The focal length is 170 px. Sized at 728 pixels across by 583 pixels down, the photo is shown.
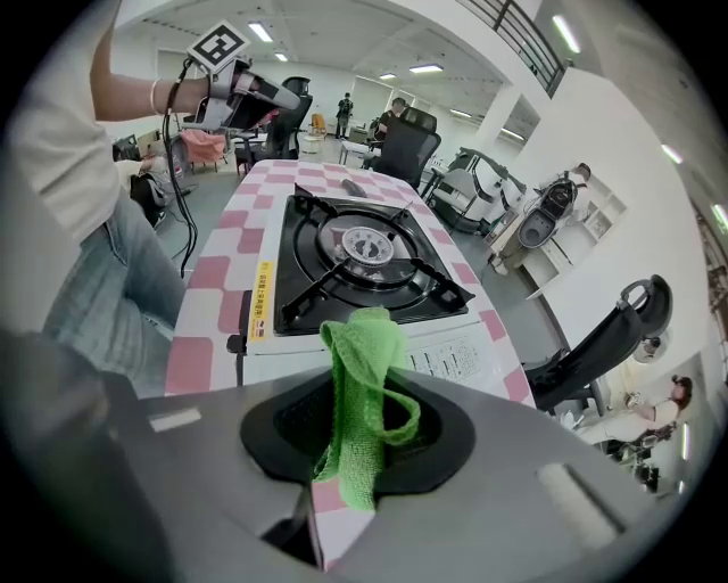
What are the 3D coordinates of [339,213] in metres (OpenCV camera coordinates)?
(-0.033, -0.097, 0.222)

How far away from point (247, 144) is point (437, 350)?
1.908 m

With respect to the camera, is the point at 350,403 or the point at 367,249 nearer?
the point at 350,403

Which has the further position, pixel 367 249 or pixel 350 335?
pixel 367 249

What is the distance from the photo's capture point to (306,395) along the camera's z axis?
69mm

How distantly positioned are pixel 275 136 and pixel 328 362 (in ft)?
6.001

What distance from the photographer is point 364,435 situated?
7.1cm

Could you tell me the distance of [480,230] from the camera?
7.810 feet

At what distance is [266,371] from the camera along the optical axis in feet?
0.343

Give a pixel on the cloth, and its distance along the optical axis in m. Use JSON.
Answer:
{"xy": [362, 388], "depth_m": 0.082}

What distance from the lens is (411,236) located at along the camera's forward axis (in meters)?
0.237

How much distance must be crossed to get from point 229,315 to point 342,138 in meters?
5.495

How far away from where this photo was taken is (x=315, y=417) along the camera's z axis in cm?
7.4

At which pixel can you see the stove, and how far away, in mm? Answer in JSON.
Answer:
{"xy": [364, 268], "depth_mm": 189}

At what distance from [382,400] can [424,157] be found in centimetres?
184.6

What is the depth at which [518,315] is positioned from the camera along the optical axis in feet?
5.115

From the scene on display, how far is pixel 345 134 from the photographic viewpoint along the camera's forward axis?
375.9cm

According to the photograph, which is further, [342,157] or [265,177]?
[342,157]

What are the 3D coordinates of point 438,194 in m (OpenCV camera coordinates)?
(0.892, -1.084, 1.803)
